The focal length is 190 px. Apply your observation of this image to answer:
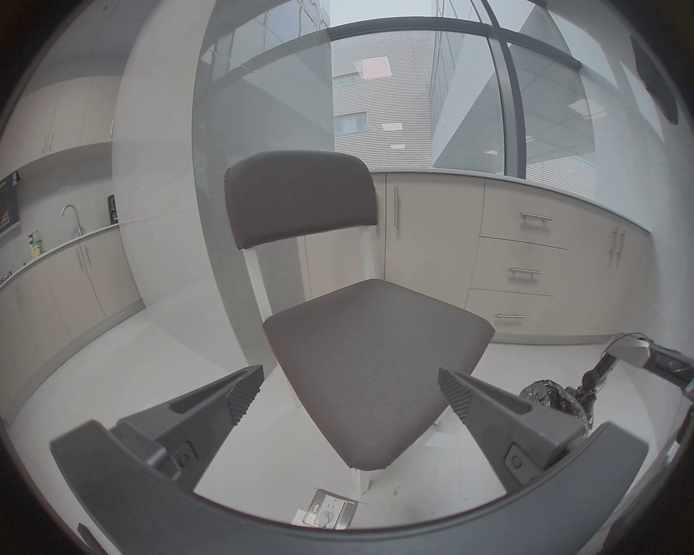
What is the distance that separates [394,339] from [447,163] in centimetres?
121.3

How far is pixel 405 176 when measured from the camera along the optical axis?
25.20 inches

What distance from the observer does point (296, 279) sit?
2.973 ft

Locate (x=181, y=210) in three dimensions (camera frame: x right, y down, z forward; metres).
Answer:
(-0.489, -0.198, 0.419)

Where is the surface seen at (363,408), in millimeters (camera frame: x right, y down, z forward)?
(20, 159, 197)

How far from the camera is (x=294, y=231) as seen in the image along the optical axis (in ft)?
1.318

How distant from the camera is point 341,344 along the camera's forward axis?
0.309 metres

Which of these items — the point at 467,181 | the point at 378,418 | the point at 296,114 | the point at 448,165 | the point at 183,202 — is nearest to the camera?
the point at 378,418

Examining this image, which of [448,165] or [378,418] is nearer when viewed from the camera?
[378,418]

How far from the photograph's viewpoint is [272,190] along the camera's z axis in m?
0.349

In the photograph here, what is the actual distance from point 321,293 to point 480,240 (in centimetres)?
76.4

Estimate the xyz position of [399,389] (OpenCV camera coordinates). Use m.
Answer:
(0.068, 0.147, 0.218)

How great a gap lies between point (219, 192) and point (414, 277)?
2.548 ft

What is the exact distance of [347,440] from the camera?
0.539 feet

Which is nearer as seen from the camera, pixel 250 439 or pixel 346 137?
pixel 250 439

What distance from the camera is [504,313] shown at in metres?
0.703

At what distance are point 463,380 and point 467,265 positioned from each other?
76.1 cm

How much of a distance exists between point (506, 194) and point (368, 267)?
60.4 centimetres

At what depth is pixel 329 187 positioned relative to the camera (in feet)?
1.396

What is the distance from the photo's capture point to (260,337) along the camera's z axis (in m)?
0.674

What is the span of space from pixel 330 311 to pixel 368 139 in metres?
1.293

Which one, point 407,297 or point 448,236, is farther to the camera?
point 448,236

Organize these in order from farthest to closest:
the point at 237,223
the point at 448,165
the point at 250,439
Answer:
1. the point at 448,165
2. the point at 250,439
3. the point at 237,223
